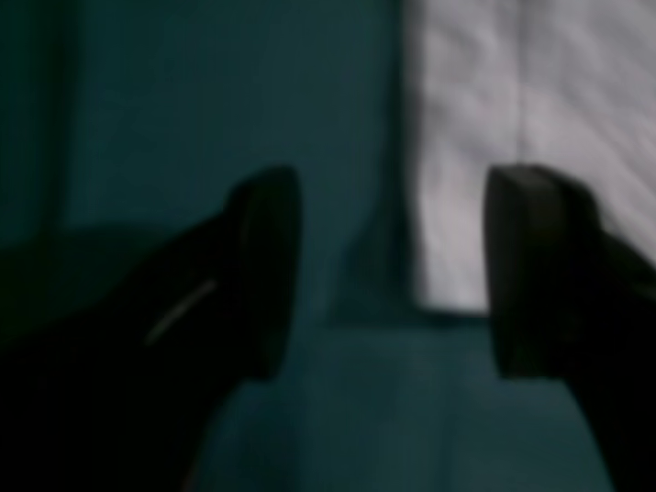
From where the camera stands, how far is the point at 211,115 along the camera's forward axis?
0.140 metres

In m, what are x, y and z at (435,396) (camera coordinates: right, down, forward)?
(0.032, 0.045, 0.144)

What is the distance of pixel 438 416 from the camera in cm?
14.4

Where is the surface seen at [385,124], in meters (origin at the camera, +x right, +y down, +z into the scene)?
(0.017, -0.035, 0.144)

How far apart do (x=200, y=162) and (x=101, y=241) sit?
3.2cm

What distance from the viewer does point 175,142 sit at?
139mm

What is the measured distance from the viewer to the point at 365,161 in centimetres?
14.3

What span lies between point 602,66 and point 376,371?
120 mm

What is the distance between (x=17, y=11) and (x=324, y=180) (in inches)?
3.37

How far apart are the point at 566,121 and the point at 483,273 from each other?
5.5 cm

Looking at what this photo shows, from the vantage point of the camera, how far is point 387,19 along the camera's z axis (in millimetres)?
144

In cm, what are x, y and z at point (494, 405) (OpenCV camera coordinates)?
(5.1, 4.9, 14.6)

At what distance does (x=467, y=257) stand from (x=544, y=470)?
71mm

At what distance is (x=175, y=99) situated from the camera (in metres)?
0.139

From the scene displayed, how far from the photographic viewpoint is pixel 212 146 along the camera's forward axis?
14.0 cm

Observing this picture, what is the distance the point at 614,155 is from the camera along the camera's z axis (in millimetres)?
148

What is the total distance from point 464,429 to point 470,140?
0.086 meters

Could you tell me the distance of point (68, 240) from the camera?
0.137 meters
